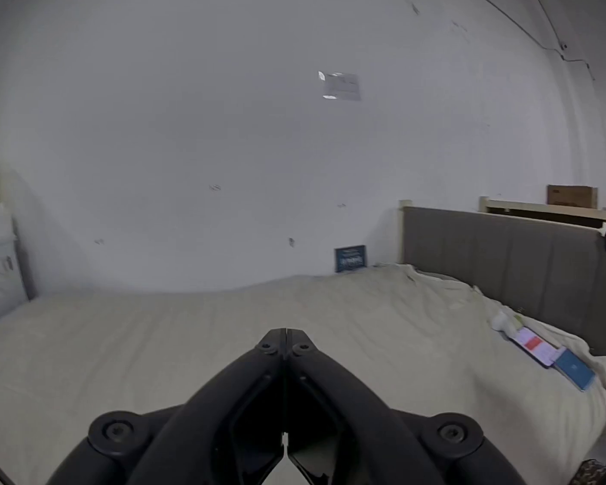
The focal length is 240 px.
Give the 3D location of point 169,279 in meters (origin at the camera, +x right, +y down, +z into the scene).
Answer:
(-0.636, 0.190, 1.050)

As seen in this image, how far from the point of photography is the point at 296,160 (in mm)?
1104

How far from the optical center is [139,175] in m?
0.929

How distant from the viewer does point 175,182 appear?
98.3 centimetres

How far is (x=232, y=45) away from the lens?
90.6 centimetres

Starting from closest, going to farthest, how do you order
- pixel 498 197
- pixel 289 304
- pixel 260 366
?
pixel 260 366
pixel 289 304
pixel 498 197

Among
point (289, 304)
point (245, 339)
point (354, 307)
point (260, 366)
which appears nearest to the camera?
point (260, 366)

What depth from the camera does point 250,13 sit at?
0.881 m

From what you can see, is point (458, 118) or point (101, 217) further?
point (458, 118)

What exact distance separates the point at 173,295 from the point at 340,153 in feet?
3.413

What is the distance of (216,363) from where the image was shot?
21.32 inches

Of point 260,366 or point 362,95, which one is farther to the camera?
point 362,95

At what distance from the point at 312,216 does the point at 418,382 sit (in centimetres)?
87.3

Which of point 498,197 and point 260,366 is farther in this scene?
point 498,197

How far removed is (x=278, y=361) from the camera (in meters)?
0.085

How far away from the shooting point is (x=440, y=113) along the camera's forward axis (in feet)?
4.138

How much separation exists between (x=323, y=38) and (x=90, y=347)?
5.563 ft

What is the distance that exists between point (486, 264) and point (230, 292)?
3.302 feet

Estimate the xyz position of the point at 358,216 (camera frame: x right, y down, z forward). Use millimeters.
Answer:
(287, -133, 1232)

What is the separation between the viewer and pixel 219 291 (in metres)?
1.025

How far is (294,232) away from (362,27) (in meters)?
1.283

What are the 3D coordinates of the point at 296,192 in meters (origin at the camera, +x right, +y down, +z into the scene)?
(-0.027, -0.235, 1.131)

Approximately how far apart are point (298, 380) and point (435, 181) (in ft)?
5.050
